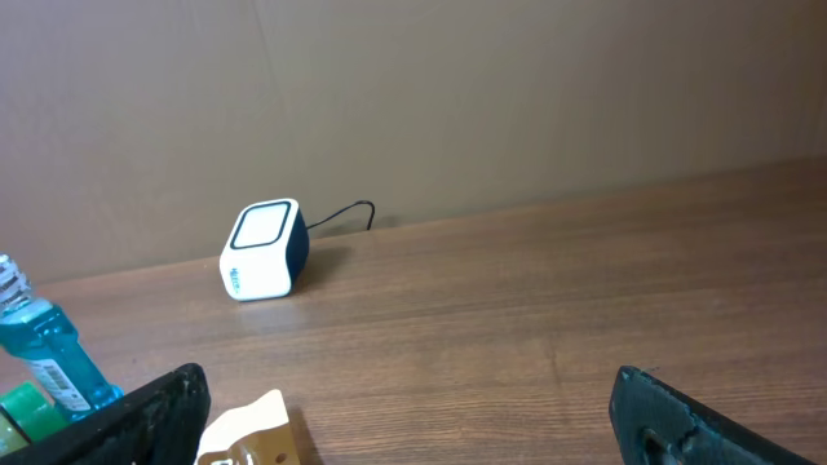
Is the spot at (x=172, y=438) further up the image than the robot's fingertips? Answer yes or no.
No.
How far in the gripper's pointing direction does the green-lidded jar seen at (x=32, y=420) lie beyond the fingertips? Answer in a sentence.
To be level with the green-lidded jar seen at (x=32, y=420), the gripper must still advance 16.1 cm.
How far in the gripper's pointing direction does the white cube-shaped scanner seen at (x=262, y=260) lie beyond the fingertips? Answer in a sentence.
To be level with the white cube-shaped scanner seen at (x=262, y=260), the gripper must still advance 36.8 cm.
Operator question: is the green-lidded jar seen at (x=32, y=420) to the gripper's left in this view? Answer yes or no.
Yes
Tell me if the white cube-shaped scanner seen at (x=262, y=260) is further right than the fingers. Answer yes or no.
No
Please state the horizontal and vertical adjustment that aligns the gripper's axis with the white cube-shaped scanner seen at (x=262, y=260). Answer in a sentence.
The sideways and vertical offset from the gripper's axis to the white cube-shaped scanner seen at (x=262, y=260) is 17.8 cm left and 16.8 cm down.
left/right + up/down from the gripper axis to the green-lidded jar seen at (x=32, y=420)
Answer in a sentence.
The sideways and vertical offset from the gripper's axis to the green-lidded jar seen at (x=32, y=420) is 29.6 cm left and 19.9 cm down.
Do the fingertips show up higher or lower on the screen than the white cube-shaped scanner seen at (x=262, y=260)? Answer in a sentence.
In the picture, the fingertips appear lower than the white cube-shaped scanner seen at (x=262, y=260).
